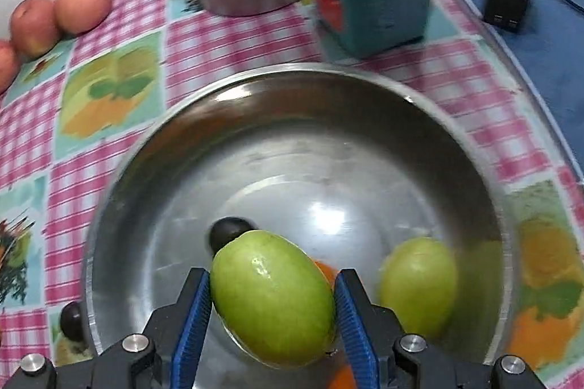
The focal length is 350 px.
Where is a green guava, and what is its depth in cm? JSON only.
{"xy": [272, 297], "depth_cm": 10.5}
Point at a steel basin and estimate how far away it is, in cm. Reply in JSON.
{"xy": [469, 161], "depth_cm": 15.7}
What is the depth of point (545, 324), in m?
0.14
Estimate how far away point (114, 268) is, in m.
0.19
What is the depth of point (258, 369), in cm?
17.1
